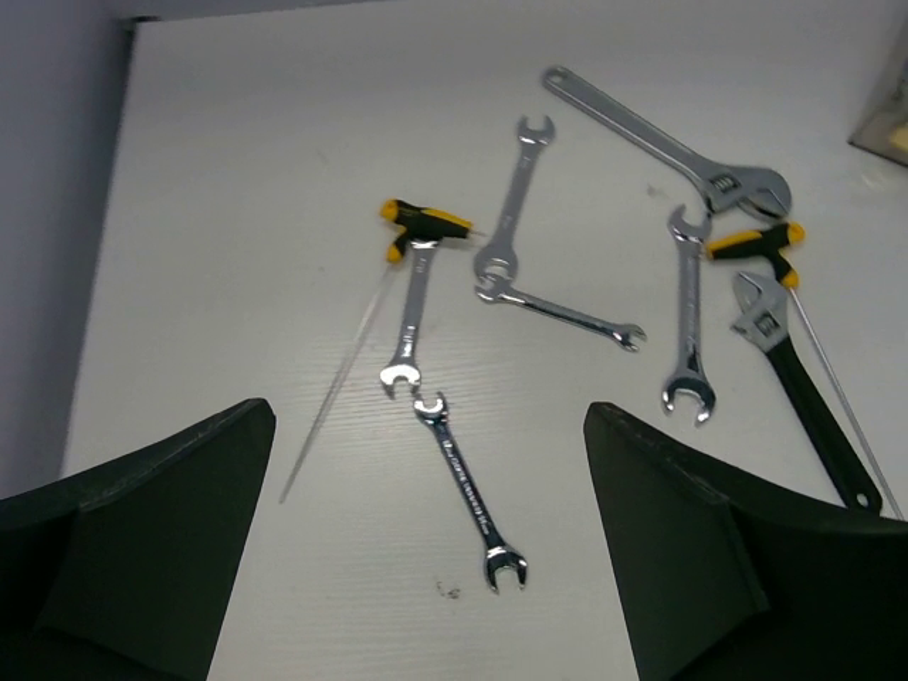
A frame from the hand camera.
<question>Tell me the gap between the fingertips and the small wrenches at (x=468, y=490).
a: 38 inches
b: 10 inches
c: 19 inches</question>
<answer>b</answer>
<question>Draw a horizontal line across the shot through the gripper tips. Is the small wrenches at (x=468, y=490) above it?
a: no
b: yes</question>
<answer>a</answer>
